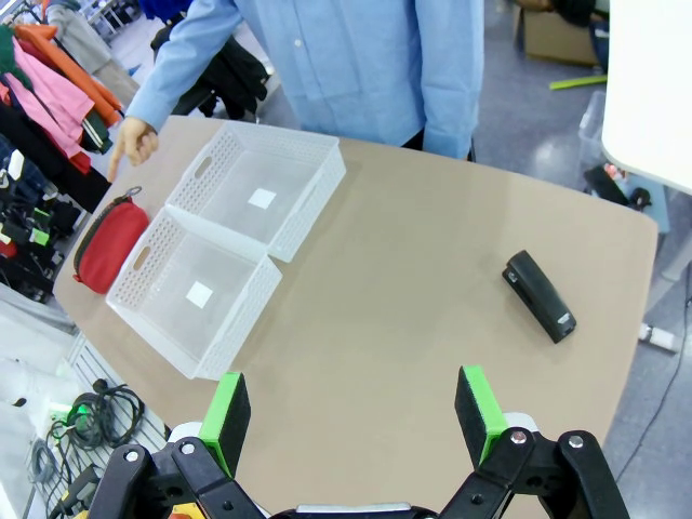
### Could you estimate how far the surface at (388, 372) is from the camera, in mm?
491 mm

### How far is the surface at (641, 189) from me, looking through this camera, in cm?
89.5 cm

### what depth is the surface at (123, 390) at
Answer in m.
0.784 m

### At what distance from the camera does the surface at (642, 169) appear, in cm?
48.5 cm

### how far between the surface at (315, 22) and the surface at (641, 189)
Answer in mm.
991 mm

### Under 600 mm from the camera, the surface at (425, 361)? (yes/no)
yes

